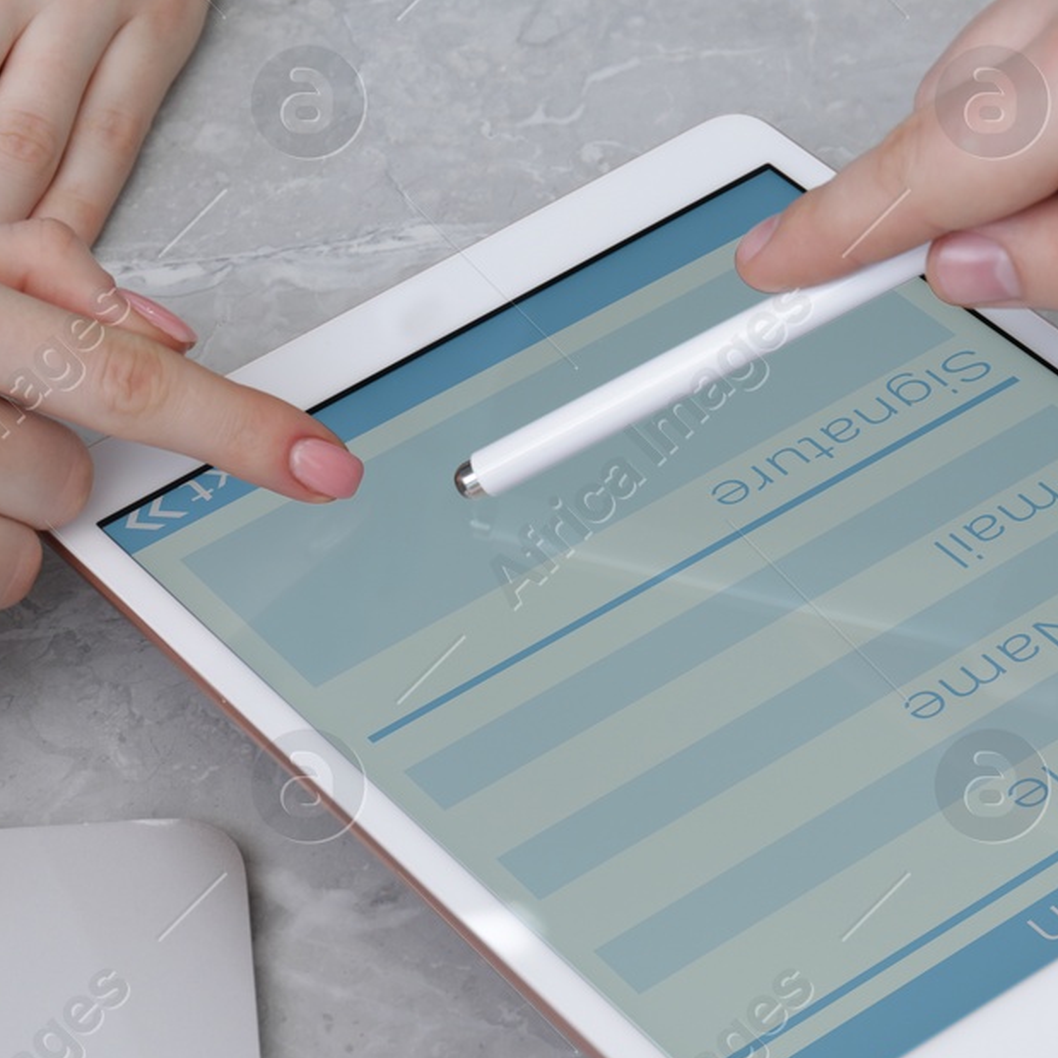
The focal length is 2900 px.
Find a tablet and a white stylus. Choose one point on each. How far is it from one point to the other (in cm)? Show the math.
Tablet: pixel (814, 674), depth ≈ 51.6 cm
White stylus: pixel (677, 376), depth ≈ 52.3 cm
Offset in the image plane ≈ 5.9 cm
Depth offset = 52.3 − 51.6 = 0.7 cm
Distance = √(offset in the image plane² + depth offset²) = √(5.9² + 0.7²) = 5.9 cm
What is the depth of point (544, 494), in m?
0.537
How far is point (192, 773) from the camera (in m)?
0.549
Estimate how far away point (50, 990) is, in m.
0.515
